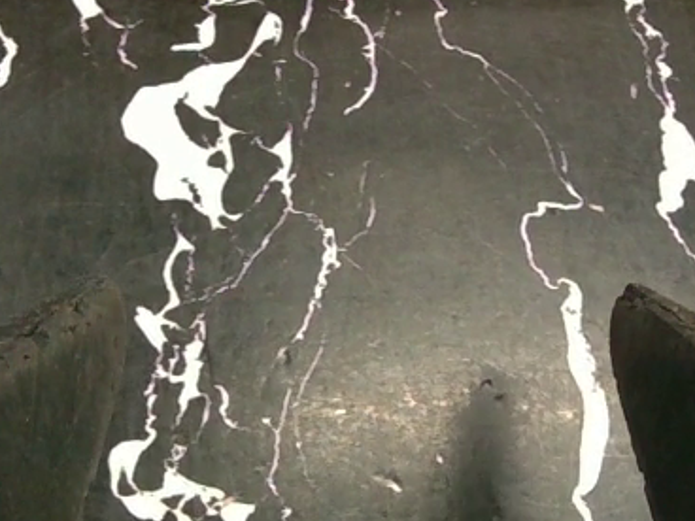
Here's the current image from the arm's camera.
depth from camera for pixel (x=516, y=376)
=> About 7.3 in
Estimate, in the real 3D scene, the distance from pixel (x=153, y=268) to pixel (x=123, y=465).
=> About 1.6 in
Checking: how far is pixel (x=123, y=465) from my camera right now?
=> About 6.7 in
